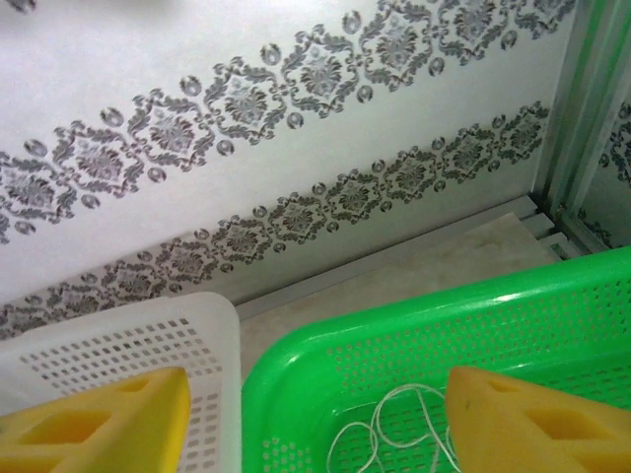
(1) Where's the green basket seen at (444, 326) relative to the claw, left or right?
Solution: Right.
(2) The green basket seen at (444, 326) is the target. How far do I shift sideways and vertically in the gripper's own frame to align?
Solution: Right: 0.090 meters and down: 0.100 meters.
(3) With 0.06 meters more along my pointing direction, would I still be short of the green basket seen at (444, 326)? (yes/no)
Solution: Yes.
